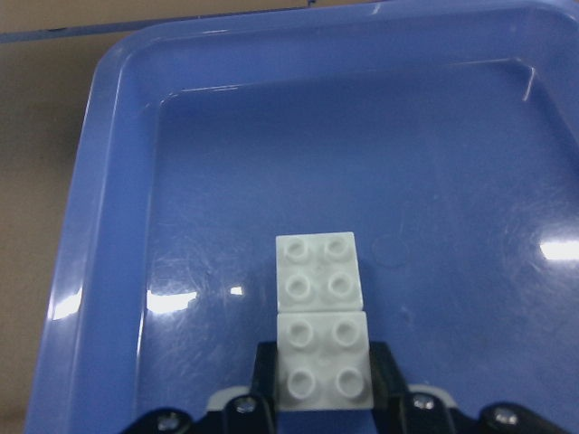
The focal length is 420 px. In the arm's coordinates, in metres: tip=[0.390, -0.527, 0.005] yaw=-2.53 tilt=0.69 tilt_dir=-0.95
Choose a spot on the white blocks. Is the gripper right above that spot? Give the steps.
White blocks: at (318, 317)
Where the gripper would land: (322, 368)
Offset right in the image ≈ 0.000 m
Offset up in the image ≈ 0.014 m
Image right, in the arm's axes = (cos(yaw), sin(yaw)) = (cos(-2.53), sin(-2.53)) = (-0.819, -0.574)
Image up, in the arm's axes = (-sin(yaw), cos(yaw)) = (0.574, -0.819)
Move = offset right × image right + offset up × image up = 0.000 × (-0.819, -0.574) + 0.014 × (0.574, -0.819) = (0.008, -0.011) m
Goal = tip + move = (0.390, -0.527) + (0.008, -0.011) = (0.398, -0.538) m
Distance to move = √(0.008² + (-0.011)²) = 0.014 m
Lined up (within 0.02 m)? 0.014 < 0.02, so yes
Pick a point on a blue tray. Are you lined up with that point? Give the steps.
Blue tray: at (109, 226)
Where the gripper would land: (322, 368)
Offset right in the image ≈ -0.087 m
Offset up in the image ≈ 0.056 m
Image right, in the arm's axes = (cos(yaw), sin(yaw)) = (cos(-2.53), sin(-2.53)) = (-0.819, -0.574)
Image up, in the arm's axes = (-sin(yaw), cos(yaw)) = (0.574, -0.819)
Move = offset right × image right + offset up × image up = -0.087 × (-0.819, -0.574) + 0.056 × (0.574, -0.819) = (0.103, 0.004) m
Goal = tip + move = (0.390, -0.527) + (0.103, 0.004) = (0.493, -0.523) m
Distance to move = √(0.103² + 0.004²) = 0.103 m
Lined up (within 0.02 m)? 0.103 ≥ 0.02, so no
